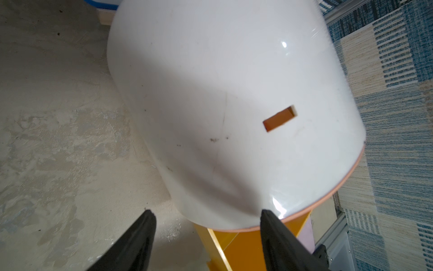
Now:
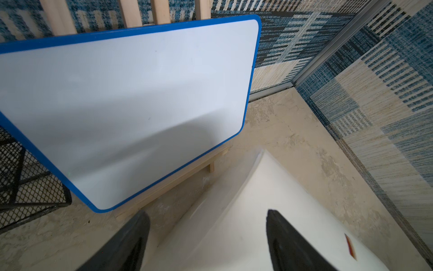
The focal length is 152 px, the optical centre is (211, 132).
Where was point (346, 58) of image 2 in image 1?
[360, 20]
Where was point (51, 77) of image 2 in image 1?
out of view
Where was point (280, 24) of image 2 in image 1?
out of view
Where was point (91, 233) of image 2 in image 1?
[60, 46]
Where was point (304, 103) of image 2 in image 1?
hidden
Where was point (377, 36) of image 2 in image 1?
[399, 1]
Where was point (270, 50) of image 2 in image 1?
out of view
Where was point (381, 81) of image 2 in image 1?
[377, 52]
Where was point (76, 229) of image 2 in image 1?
[41, 32]
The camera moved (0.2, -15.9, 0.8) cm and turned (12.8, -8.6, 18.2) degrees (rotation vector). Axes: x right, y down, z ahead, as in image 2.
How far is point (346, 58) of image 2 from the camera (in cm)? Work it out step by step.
In image 1: (360, 20)
Lens distortion: small, but non-square pixels can throw off triangulation
Estimated depth ~ 51.8 cm
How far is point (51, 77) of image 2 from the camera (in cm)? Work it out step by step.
In image 1: out of view, so can't triangulate
Estimated depth ~ 11.0 cm
